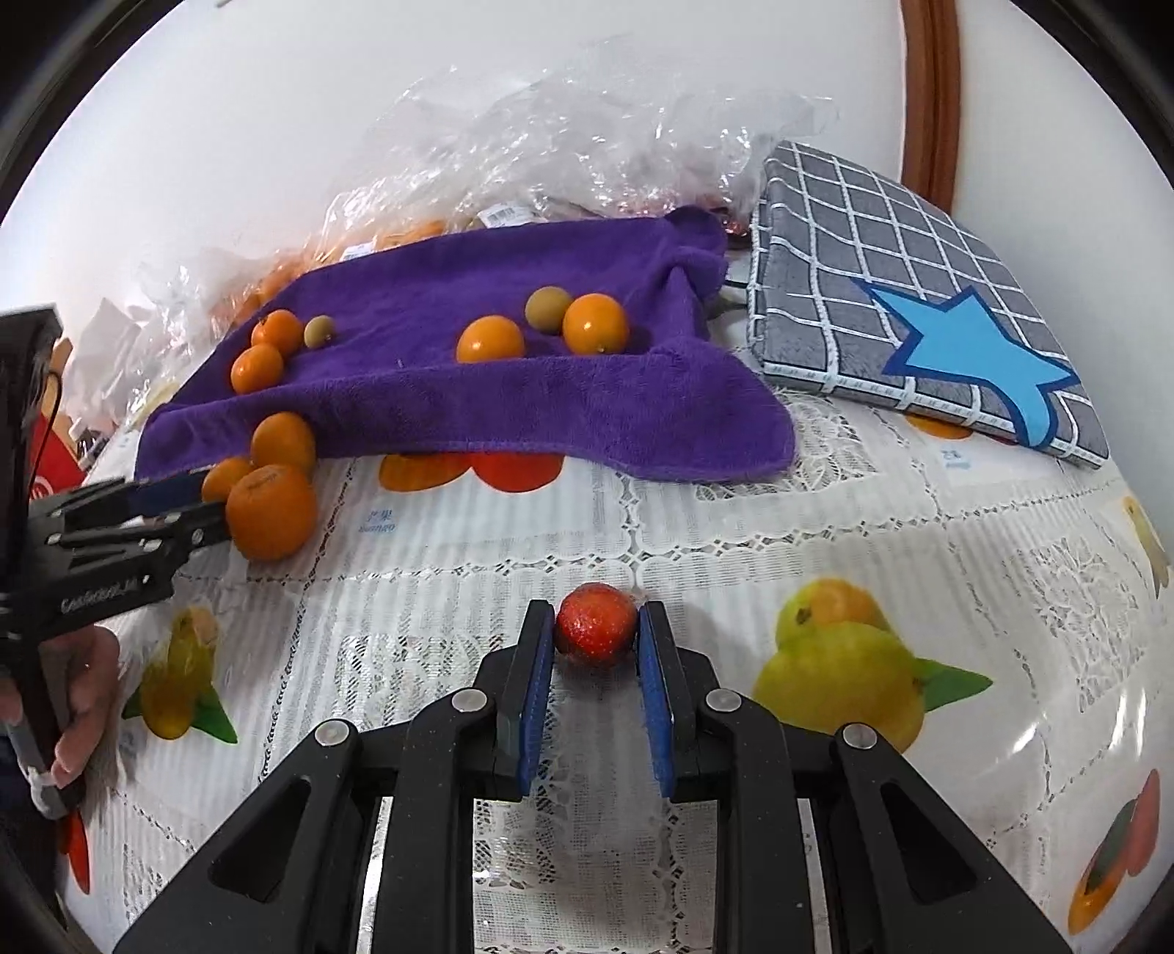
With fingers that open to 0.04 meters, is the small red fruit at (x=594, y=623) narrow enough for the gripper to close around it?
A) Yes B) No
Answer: A) Yes
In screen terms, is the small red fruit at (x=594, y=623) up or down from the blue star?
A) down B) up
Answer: A) down
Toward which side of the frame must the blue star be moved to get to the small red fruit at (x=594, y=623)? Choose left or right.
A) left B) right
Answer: A) left
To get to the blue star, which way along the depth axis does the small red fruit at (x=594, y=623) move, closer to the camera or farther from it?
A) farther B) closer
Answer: A) farther
